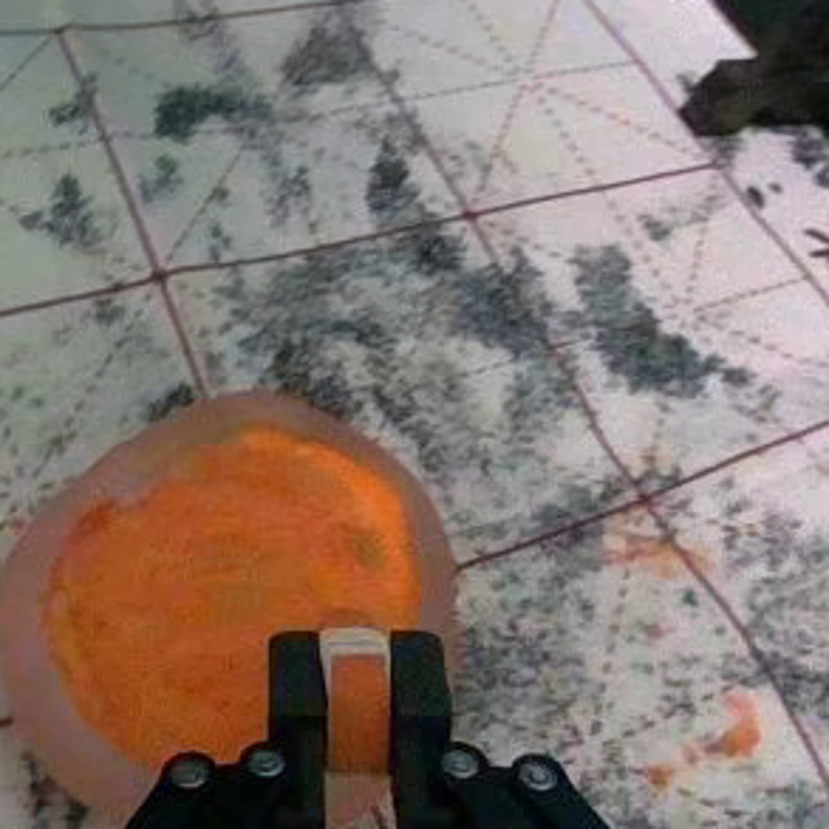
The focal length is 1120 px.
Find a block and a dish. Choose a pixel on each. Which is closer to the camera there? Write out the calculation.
Block: pixel (357, 717), depth ~ 14.8 cm
Dish: pixel (230, 578), depth ~ 24.0 cm
Compare the depths: 14.8 < 24.0
Closer: block
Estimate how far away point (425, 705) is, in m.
0.14
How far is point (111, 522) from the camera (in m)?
0.24
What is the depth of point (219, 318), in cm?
29.5
